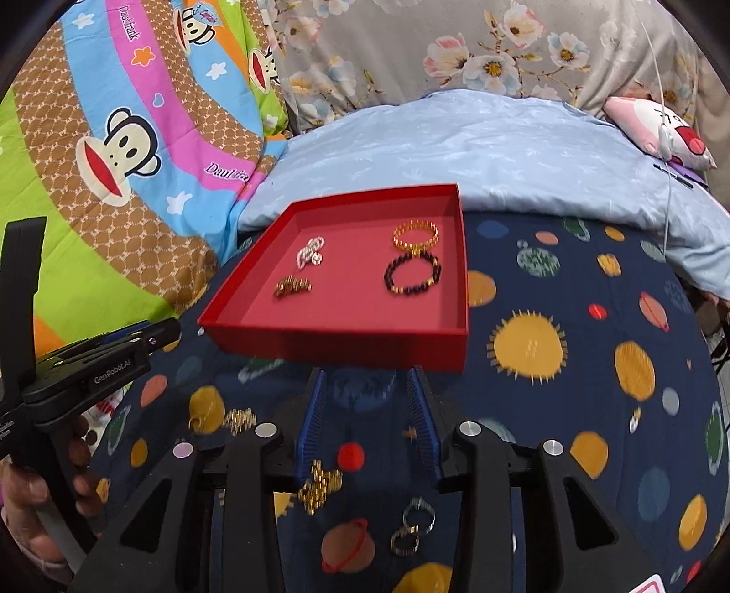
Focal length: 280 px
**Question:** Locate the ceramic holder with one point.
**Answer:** No ceramic holder visible.

**Question:** Find the distance between point (223, 485) and the camera. Report lengths in centimeters. Roughly is fine. Just the number.
**Answer:** 6

**Question:** The red tray at (337, 342) vs point (219, 309): is the first one nearer the camera? Return a boolean.
**Answer:** True

